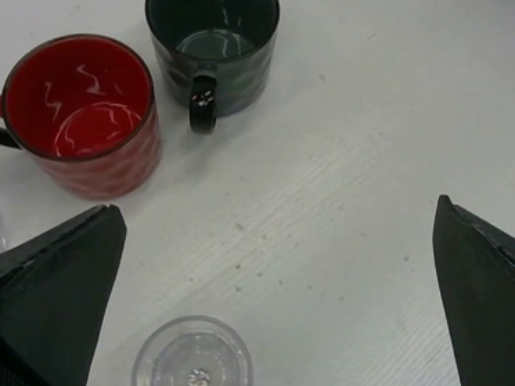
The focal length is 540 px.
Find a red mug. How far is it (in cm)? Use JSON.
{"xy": [76, 103], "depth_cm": 38.4}
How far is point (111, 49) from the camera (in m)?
0.345
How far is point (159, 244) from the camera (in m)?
0.380
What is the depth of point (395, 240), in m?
0.403
